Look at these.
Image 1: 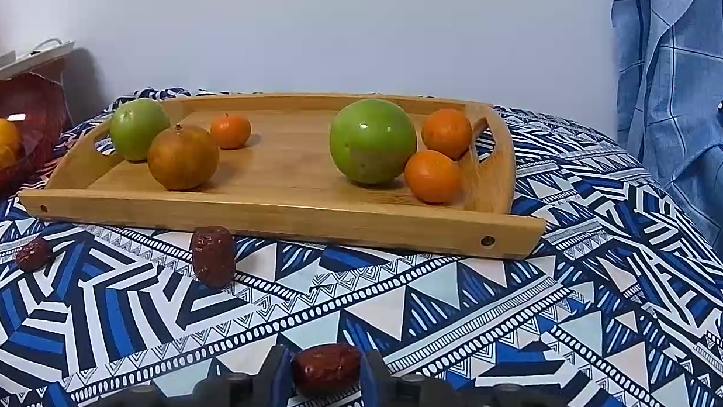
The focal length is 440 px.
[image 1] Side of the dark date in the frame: left.
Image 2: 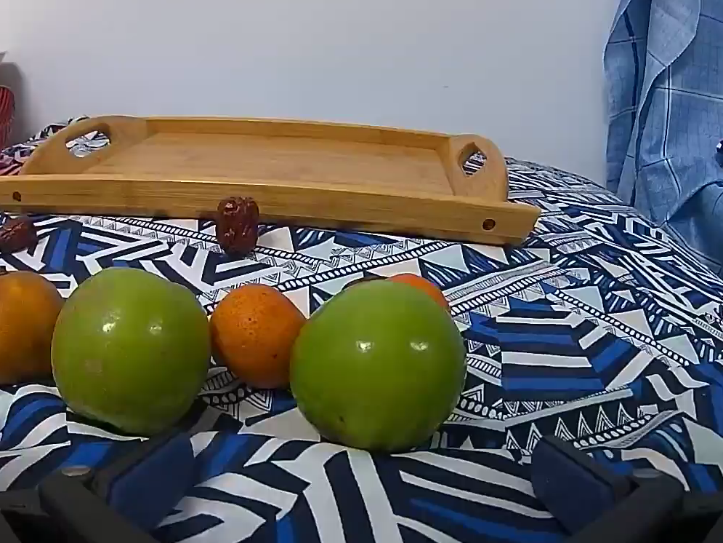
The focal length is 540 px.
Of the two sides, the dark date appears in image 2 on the left.
